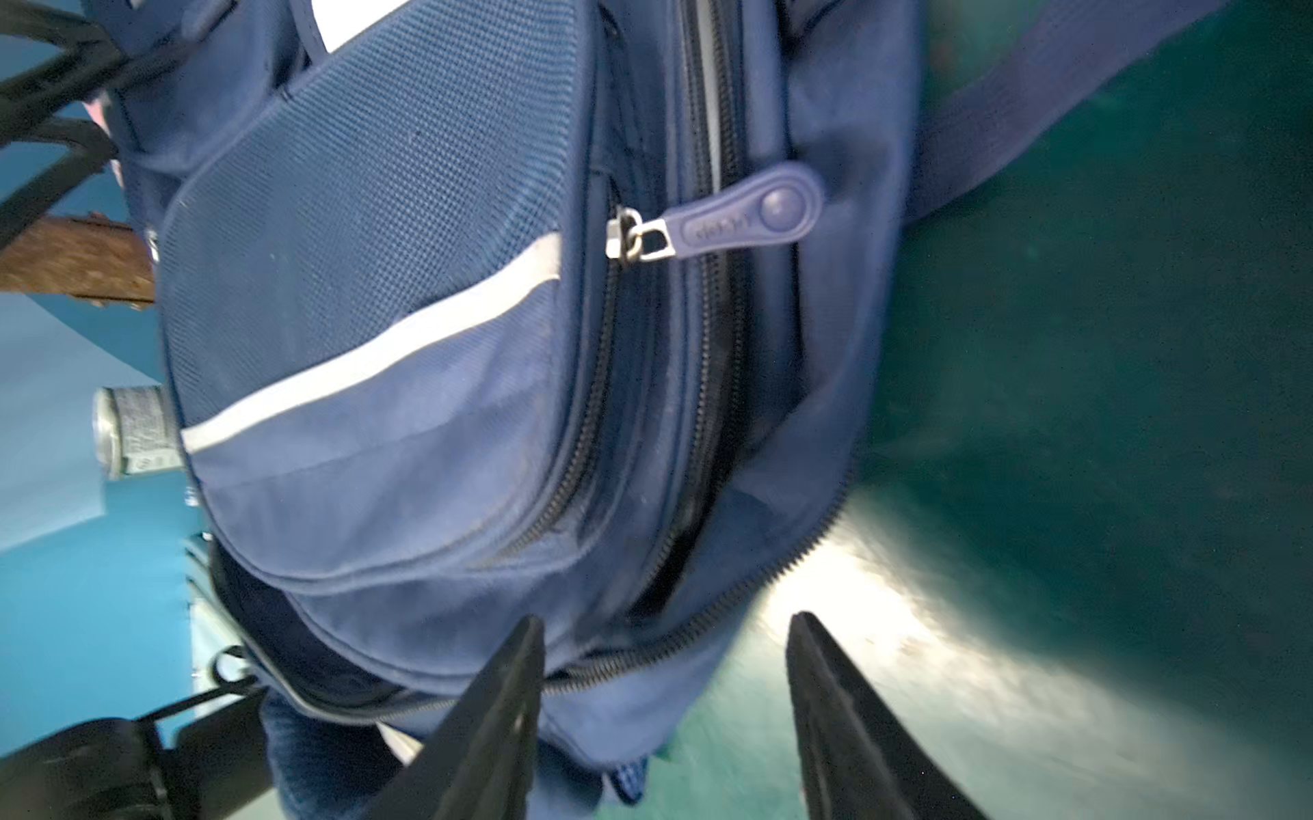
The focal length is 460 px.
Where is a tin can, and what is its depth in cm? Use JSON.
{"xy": [134, 422], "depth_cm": 38.9}
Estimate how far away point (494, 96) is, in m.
0.106
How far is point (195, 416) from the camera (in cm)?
18.5
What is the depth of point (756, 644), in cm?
14.8
